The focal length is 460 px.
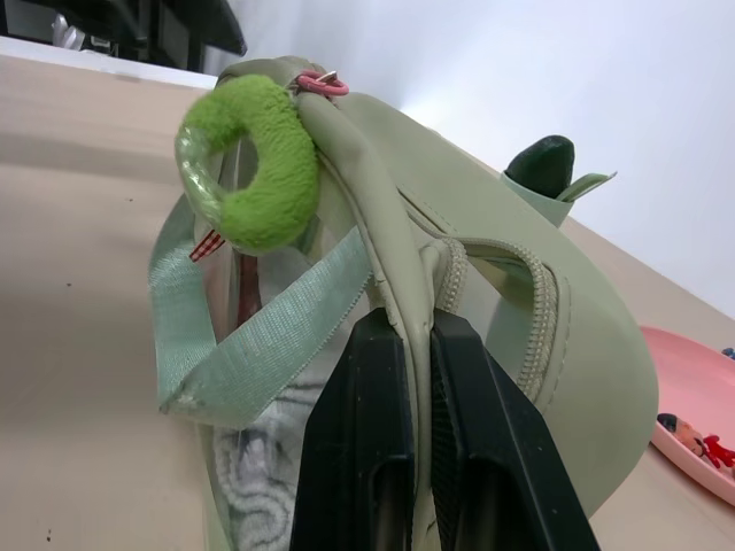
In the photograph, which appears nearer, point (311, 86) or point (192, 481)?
point (311, 86)

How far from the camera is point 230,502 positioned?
0.557ft

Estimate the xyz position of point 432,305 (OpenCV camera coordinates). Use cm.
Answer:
(1.4, 0.6, 8.7)

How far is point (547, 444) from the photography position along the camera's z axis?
63 millimetres

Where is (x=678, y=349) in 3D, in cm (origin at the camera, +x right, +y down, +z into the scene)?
(29.7, 7.1, 41.9)

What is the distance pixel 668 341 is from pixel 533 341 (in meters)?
0.420

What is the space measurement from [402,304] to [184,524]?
0.152 m

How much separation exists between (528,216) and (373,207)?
4.9 cm

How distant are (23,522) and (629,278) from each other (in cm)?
65.5

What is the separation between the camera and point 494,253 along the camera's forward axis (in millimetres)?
107

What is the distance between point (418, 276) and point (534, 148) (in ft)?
1.219

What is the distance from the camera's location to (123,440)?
0.654ft

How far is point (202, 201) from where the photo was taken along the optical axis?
0.431ft

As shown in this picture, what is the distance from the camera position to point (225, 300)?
0.197 meters

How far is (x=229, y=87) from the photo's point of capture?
140 millimetres

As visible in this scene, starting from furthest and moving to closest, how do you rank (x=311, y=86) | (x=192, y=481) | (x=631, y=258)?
(x=631, y=258) → (x=192, y=481) → (x=311, y=86)

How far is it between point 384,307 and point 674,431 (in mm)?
323

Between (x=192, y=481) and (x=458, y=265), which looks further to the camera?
(x=192, y=481)

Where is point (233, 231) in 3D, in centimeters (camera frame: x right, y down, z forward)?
(-3.6, -1.2, 12.6)

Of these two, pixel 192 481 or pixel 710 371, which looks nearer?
pixel 192 481

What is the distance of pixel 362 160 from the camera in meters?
0.113

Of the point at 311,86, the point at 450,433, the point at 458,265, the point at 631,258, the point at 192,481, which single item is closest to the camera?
the point at 450,433

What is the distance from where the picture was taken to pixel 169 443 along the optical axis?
0.204 metres
